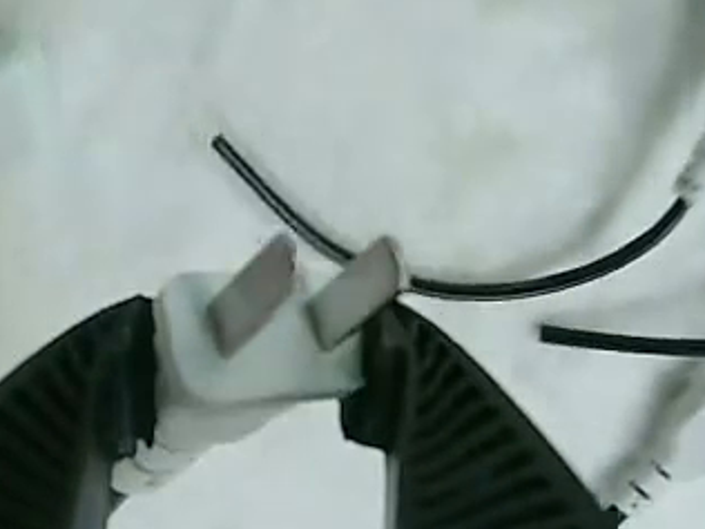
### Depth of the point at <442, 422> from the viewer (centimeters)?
About 10.9 cm.

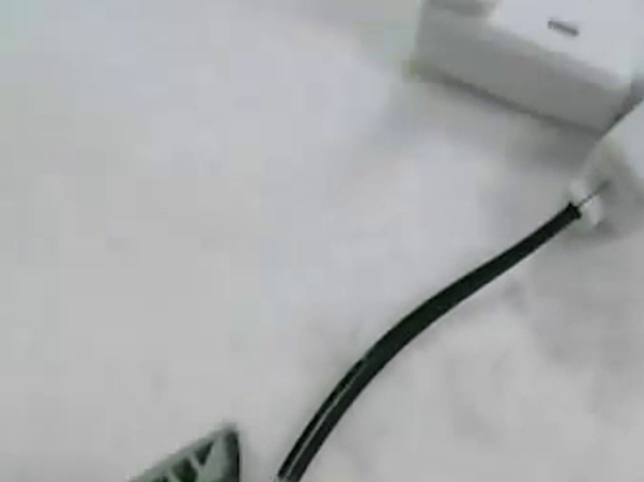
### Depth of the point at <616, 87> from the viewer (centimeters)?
About 17.8 cm.

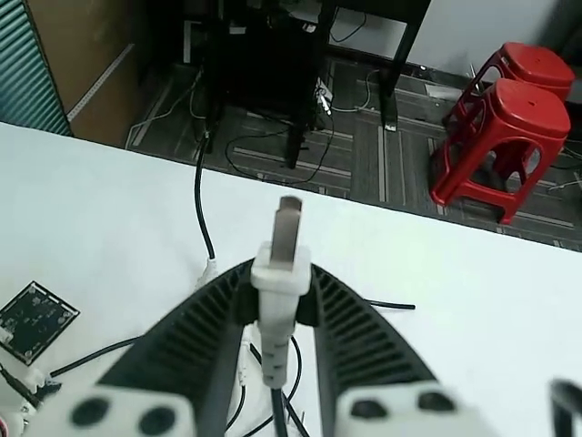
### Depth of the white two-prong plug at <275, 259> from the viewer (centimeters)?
About 11.8 cm.

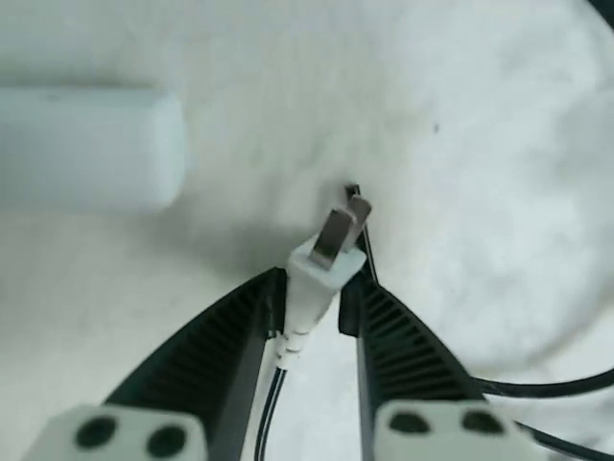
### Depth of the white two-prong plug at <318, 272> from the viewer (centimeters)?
About 11.7 cm.

